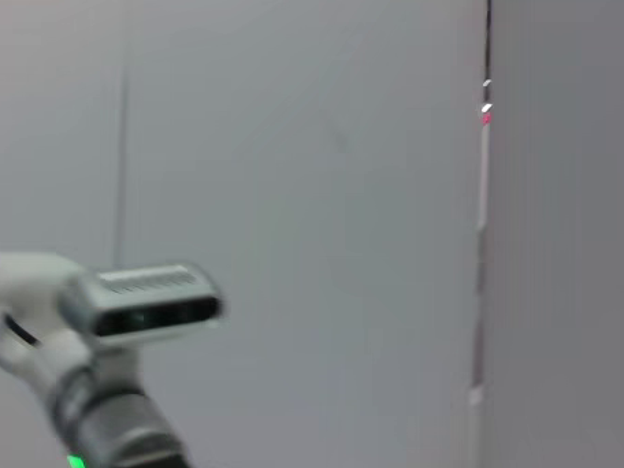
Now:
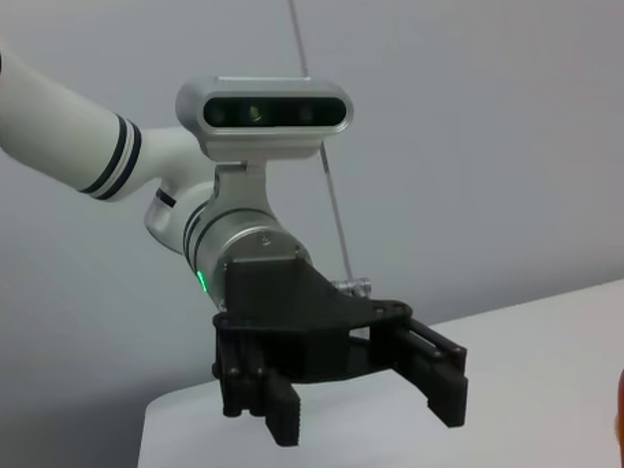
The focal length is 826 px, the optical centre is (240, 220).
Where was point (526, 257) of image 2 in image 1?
out of view
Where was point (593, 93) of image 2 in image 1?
[371, 349]
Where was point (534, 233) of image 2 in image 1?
[299, 467]
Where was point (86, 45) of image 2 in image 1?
out of view
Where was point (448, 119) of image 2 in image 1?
[244, 344]
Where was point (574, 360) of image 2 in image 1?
out of view
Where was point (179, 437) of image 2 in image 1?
out of view
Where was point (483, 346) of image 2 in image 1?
out of view
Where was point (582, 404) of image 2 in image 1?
out of view
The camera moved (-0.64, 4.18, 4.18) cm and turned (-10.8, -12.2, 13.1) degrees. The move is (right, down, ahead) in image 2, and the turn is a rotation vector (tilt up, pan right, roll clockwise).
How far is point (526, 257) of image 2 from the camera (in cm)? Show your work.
Same point in image 1: out of view, so can't triangulate
Depth ≈ 84.8 cm
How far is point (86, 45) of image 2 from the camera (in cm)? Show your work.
Same point in image 1: out of view, so can't triangulate
Depth ≈ 79.2 cm
